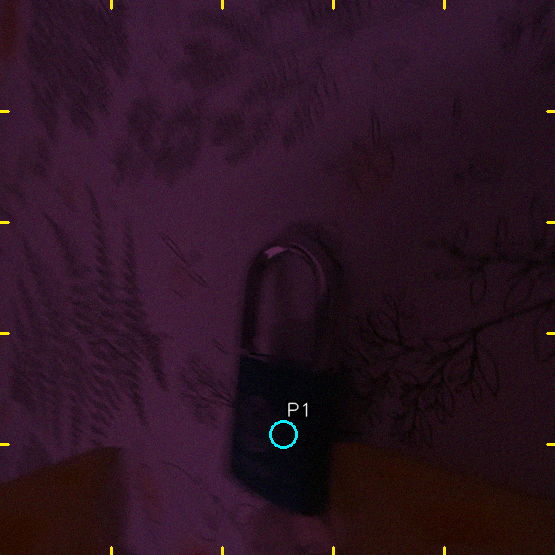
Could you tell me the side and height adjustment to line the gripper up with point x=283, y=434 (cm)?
1.0 centimeters right and 0.1 centimeters up.

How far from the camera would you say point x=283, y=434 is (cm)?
10.0 centimeters.

